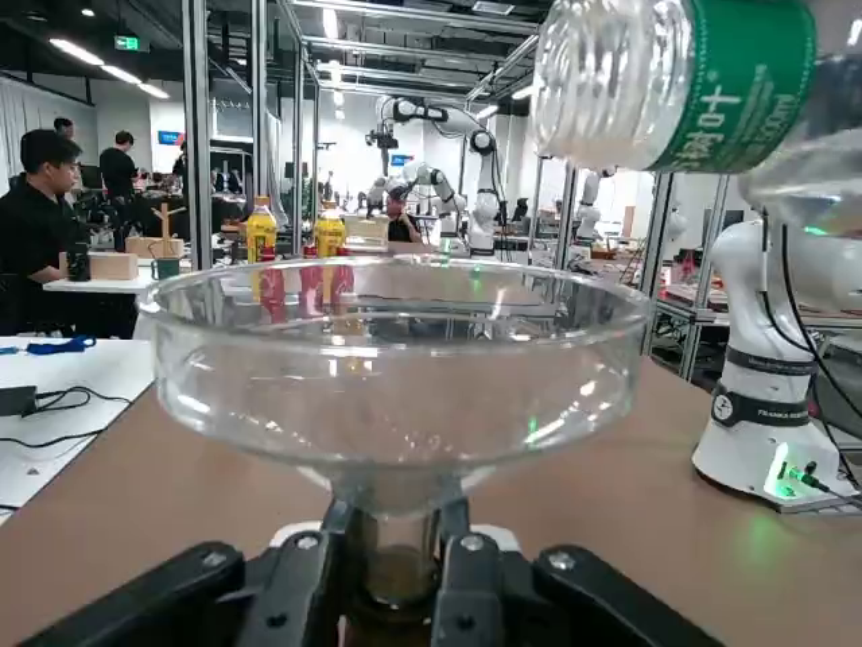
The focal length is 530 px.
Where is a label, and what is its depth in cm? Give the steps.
Position in the image: (756, 46)
Edge pixels: (693, 78), (802, 104)
Size in pixels = √((802 - 693)² + (104 - 78)²) = 112 px
Physical size ≈ 3.9 cm
Distance = focal length · physical size / size in pixels = 530 · 3.9 / 112 = 18.5 cm
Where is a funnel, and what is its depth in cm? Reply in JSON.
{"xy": [396, 376], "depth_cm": 9.1}
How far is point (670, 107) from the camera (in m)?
0.192
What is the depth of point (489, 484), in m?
0.737
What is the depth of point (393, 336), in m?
0.204
